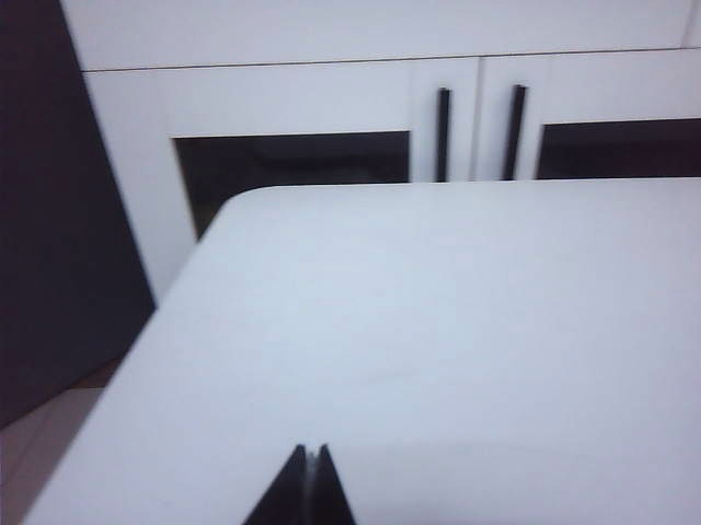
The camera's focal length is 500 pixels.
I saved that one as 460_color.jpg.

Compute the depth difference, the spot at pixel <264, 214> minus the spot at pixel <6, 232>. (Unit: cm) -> -26.1 centimetres
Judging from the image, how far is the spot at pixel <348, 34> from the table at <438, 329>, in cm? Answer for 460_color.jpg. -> 32.3 centimetres
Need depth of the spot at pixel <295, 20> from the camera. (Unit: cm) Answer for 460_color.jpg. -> 48.0 centimetres
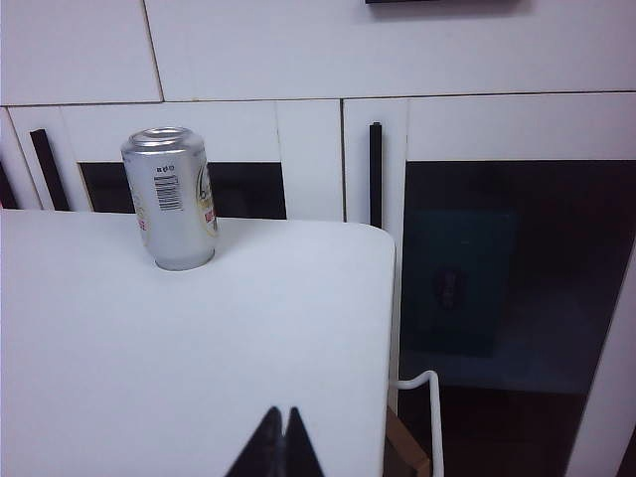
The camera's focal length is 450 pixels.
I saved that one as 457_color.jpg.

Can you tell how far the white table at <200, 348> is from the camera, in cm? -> 31.1 centimetres
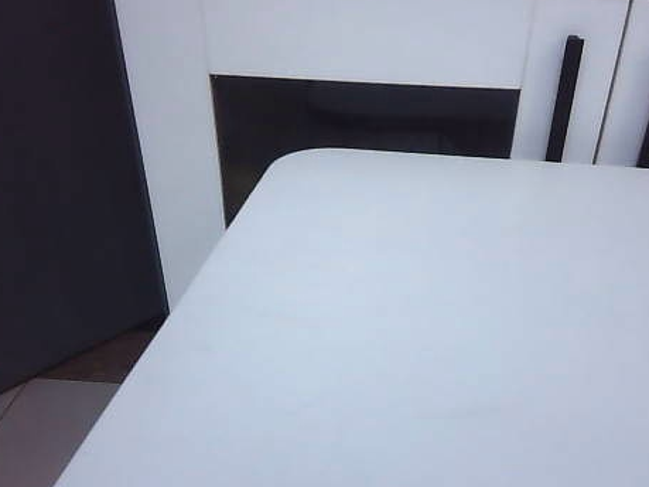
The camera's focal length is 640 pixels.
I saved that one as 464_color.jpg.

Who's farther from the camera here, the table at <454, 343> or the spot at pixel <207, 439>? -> the table at <454, 343>
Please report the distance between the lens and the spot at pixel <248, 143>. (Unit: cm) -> 58.5 centimetres
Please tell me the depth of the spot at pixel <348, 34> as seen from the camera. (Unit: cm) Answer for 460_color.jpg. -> 48.7 centimetres
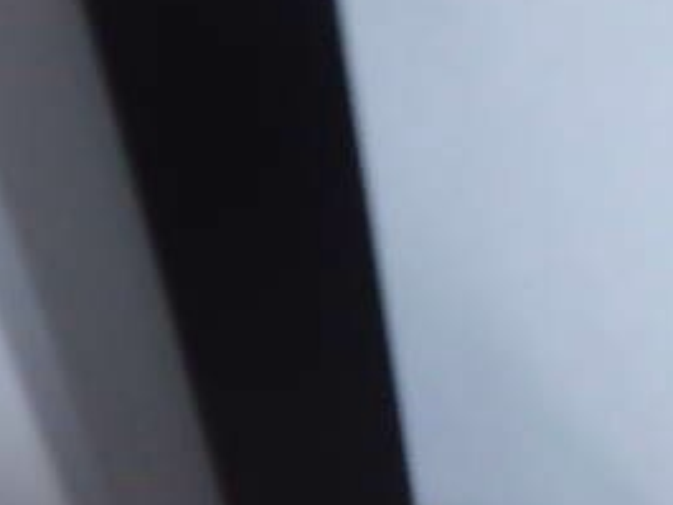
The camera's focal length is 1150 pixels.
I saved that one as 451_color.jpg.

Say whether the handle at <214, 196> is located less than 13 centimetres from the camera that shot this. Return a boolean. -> true
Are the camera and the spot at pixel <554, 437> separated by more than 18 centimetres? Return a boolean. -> false
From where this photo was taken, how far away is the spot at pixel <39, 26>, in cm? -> 8.3 centimetres
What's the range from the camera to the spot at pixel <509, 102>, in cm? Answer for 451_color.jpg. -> 9.0 centimetres
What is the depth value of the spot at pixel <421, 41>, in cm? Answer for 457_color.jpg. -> 44.4 centimetres
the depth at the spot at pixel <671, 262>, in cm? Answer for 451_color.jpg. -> 9.8 centimetres
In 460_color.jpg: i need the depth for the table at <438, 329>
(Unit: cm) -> 31.3 centimetres
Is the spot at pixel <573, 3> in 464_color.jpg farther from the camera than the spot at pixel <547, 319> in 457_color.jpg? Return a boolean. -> false
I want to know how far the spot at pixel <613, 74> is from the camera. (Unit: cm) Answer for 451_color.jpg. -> 8.9 centimetres
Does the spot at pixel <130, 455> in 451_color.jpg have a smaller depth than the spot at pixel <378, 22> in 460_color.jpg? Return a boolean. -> true
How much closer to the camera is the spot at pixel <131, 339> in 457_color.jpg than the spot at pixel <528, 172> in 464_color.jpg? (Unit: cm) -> 16.4 centimetres
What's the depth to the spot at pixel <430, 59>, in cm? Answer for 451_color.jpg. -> 8.7 centimetres
